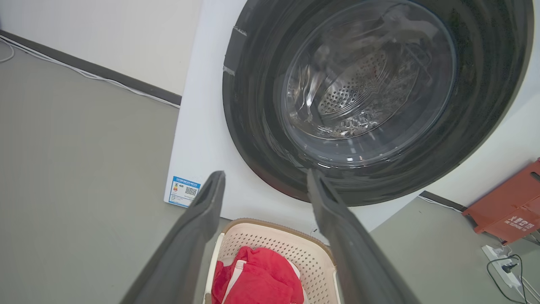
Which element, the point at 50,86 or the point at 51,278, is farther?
the point at 50,86

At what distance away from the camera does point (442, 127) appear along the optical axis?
36.8 cm

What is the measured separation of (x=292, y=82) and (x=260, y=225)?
281 millimetres

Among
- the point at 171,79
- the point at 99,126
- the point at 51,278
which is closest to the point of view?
the point at 51,278

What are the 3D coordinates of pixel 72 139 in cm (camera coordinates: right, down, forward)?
(-52.7, -1.3, 53.9)

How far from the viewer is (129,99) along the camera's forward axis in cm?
77.9

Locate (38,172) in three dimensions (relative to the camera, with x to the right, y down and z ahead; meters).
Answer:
(-0.517, 0.063, 0.440)

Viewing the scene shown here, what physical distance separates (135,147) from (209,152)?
0.34 m

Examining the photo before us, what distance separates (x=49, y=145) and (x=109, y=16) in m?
0.52

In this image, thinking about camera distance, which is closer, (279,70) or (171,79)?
(279,70)

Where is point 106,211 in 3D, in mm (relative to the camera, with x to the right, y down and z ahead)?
(-350, 145, 436)

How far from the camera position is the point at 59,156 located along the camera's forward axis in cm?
48.9

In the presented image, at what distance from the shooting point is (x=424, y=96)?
1.201 feet

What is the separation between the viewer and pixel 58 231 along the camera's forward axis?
374 millimetres

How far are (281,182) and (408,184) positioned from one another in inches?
9.90

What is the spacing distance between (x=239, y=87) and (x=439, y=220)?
40.78 inches

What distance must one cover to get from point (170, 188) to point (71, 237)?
0.636ft

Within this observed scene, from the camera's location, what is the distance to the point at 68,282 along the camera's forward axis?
0.32m

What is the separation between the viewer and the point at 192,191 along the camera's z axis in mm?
463

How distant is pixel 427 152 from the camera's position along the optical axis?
15.11 inches

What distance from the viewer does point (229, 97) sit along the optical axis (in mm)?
325

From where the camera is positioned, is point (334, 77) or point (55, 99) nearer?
point (334, 77)

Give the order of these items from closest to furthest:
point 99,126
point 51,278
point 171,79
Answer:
point 51,278 < point 99,126 < point 171,79
